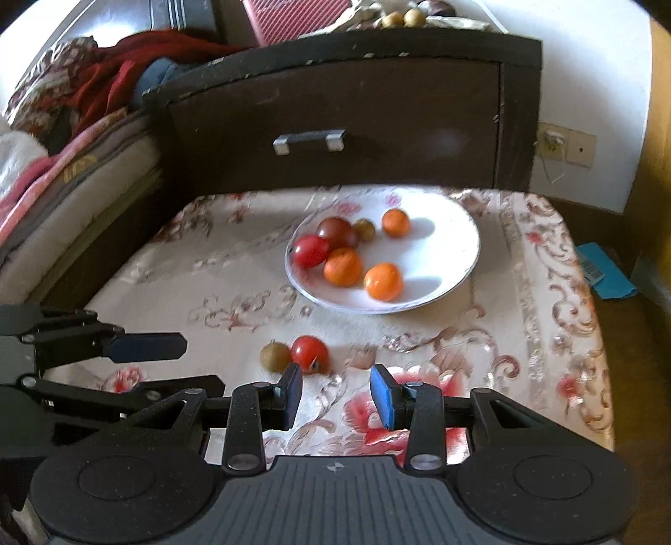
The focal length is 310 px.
1. In the picture, is the white plate at (x=439, y=252) further left or further right than the red tomato at (x=308, y=351)?
right
2. With the gripper fingers opening to 20 mm, is the brown round fruit at (x=334, y=229) narrow enough to fit between them? Yes or no?
no
3. For the white plate at (x=439, y=252) to end up at the brown round fruit at (x=334, y=229), does it shift right or left?
left
4. Relative to the photo, should the red tomato at (x=308, y=351) be pushed down or up so it arrives at the brown round fruit at (x=334, y=229)?
up
5. If the red tomato at (x=308, y=351) is your reference, is the white plate at (x=439, y=252) up or down in this image?
up
6. Is the width of the red tomato at (x=308, y=351) under 58 mm? Yes or no?
yes
